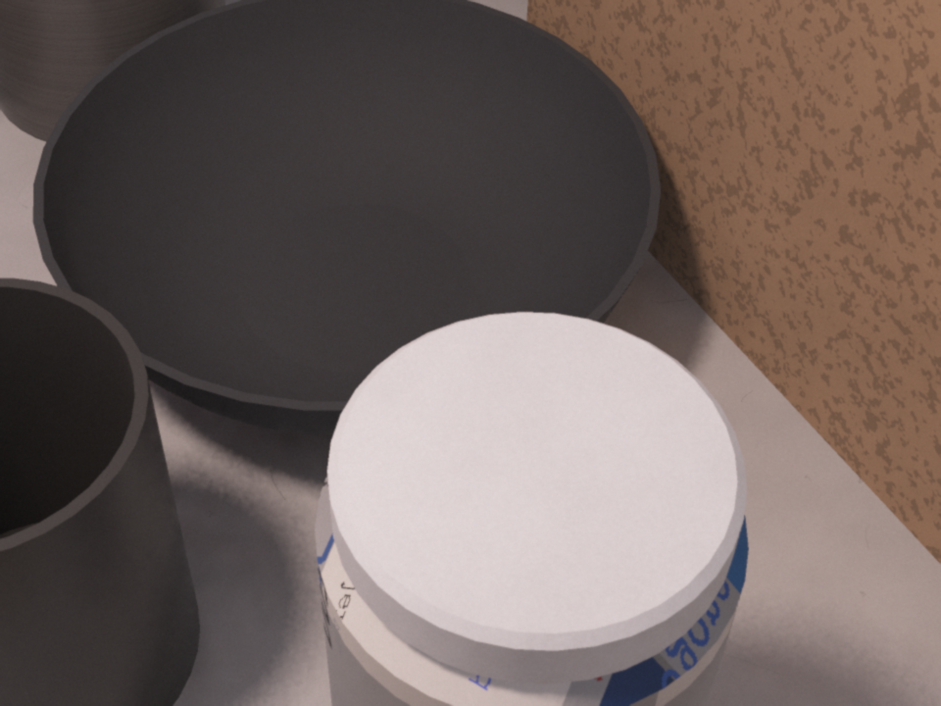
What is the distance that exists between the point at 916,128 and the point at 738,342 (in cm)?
12.7

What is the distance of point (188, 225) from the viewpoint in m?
0.50

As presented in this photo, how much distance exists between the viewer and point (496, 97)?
1.686ft

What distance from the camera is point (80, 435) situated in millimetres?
393

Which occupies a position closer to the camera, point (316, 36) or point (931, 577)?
point (931, 577)

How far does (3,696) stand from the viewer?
34.3 centimetres

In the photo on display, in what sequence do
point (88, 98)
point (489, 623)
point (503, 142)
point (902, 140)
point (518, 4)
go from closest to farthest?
point (489, 623) → point (902, 140) → point (88, 98) → point (503, 142) → point (518, 4)

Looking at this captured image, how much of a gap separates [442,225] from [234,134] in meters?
0.08

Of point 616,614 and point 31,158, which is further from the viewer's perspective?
point 31,158

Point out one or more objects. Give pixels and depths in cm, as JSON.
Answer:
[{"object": "jar", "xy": [530, 523], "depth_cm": 25.4}]

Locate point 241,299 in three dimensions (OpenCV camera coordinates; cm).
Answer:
(-7.5, -1.7, 48.3)

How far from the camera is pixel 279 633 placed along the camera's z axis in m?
0.41

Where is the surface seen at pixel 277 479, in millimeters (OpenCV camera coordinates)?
(-57, 38, 441)

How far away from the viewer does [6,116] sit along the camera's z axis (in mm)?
546

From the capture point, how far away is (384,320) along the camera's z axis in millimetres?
479

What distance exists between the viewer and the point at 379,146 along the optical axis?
52.4cm

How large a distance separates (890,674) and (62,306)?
23.9 centimetres

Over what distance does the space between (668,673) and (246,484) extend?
8.26 inches
